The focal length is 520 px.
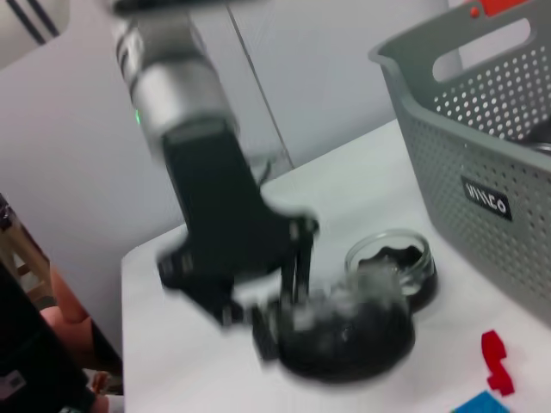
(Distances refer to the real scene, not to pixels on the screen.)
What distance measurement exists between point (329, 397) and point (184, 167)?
0.22m

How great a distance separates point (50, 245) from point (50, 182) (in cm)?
10.0

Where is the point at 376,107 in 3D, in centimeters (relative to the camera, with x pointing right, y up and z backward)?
(15.5, 16.4, -84.7)

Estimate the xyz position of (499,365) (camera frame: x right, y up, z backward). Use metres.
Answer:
(0.152, -0.108, -0.365)

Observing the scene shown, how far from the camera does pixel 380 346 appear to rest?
0.991ft

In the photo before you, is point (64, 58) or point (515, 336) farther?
point (64, 58)

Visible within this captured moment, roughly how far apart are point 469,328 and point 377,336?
0.499 feet

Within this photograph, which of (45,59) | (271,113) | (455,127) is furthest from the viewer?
(271,113)

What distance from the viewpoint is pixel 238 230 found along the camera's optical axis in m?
0.33

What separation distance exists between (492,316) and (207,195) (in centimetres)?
25.2

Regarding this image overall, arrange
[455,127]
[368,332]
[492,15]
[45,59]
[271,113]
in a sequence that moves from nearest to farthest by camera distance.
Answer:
[368,332]
[455,127]
[492,15]
[45,59]
[271,113]

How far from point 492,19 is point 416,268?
26.0cm

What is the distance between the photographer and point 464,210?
1.408 ft

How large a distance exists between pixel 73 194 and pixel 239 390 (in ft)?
1.42

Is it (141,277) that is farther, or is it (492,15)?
(141,277)

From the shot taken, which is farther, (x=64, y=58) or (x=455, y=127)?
(x=64, y=58)

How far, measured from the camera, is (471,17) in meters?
0.50

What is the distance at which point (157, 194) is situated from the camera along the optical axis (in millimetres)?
793

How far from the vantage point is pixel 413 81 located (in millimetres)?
509

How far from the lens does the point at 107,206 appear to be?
2.553 feet

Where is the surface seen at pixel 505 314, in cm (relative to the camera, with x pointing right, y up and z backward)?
(17.8, -8.3, -41.6)

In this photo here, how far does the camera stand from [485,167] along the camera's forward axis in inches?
14.20

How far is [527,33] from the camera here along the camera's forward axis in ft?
2.29
